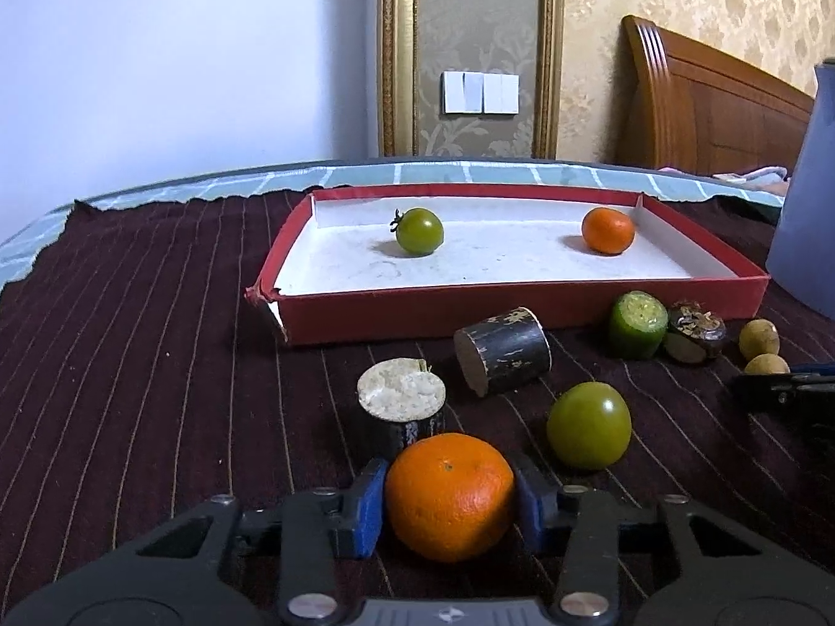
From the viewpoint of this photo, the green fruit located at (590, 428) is seventeen centimetres away.
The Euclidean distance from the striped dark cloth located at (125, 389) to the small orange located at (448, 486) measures nineteen centimetres.
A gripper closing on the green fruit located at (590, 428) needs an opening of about three centimetres.
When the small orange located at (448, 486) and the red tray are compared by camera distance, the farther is the red tray.
